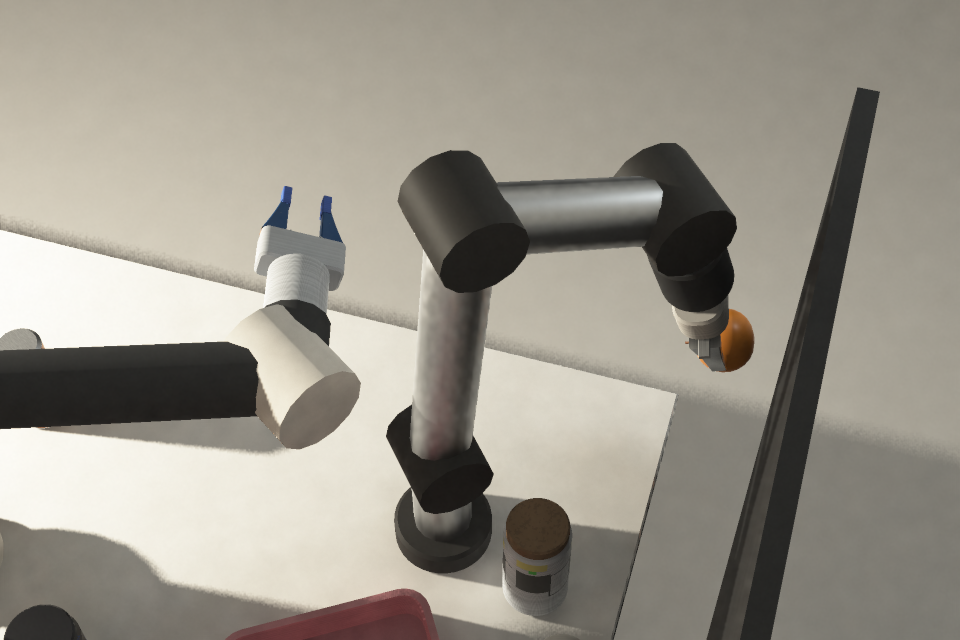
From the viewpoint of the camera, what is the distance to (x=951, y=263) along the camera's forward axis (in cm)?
299.1

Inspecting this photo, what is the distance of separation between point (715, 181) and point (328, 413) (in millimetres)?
1845

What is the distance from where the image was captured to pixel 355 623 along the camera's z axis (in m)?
1.554

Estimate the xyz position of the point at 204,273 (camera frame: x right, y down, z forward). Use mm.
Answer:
(-564, -95, 2992)

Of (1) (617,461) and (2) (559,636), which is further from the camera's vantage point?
(1) (617,461)

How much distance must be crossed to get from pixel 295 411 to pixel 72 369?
214 millimetres

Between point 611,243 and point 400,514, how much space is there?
481 mm

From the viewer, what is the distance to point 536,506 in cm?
148.6

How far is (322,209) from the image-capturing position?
1623 mm

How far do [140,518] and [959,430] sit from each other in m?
1.697

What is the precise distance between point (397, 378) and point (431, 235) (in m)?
0.581

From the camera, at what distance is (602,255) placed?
9.881 ft

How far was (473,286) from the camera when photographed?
1.224 m

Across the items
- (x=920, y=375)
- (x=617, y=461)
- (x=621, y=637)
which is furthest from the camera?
(x=920, y=375)

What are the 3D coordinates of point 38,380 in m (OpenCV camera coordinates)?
(-0.417, 0.057, 1.380)

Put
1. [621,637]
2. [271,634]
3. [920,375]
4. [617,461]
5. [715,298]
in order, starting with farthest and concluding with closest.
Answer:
[920,375] → [621,637] → [617,461] → [271,634] → [715,298]

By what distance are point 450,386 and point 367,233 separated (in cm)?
172.8

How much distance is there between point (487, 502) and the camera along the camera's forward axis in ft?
5.294

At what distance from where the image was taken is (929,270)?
2981 millimetres

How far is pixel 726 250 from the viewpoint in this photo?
1376 millimetres

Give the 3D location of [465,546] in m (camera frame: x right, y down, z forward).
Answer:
(-0.016, 0.245, 1.578)

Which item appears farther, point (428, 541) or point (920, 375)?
point (920, 375)
